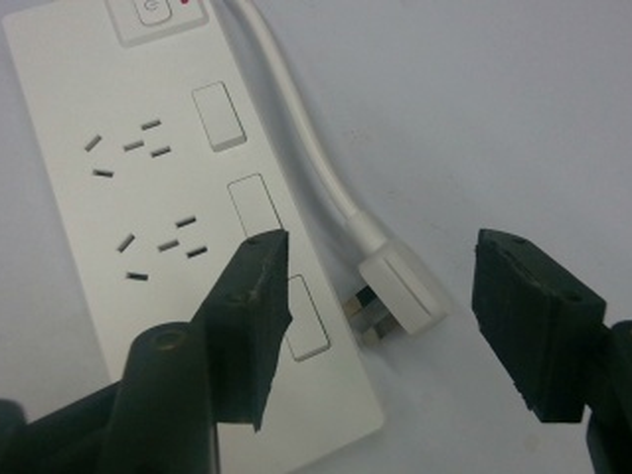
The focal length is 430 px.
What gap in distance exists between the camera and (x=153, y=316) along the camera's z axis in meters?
0.159

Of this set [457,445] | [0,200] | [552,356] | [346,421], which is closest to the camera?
[552,356]

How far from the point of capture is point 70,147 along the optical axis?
6.84 inches

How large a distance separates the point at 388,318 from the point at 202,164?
95 millimetres

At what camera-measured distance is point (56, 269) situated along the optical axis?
18.6cm

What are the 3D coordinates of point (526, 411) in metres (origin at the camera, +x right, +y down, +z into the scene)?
(0.088, 0.073, 0.174)

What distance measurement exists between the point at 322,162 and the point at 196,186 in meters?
0.051

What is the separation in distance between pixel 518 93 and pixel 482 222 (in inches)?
2.76

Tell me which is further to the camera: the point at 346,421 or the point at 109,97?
the point at 109,97

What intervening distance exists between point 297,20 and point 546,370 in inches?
7.88

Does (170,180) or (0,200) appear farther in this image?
(0,200)

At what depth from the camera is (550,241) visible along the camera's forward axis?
189mm

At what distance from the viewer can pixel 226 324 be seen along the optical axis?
72mm

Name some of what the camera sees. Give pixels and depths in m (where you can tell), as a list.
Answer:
- white plug (401, 289): 0.152 m
- power strip (123, 178): 0.170 m
- cable (307, 139)
- desk (595, 119): 0.203 m

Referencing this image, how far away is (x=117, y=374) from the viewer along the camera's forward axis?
15.5cm

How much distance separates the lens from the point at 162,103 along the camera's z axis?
17.8cm

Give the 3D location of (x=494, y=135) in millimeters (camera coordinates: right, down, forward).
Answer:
(86, -49, 201)

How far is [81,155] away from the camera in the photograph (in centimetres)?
17.3
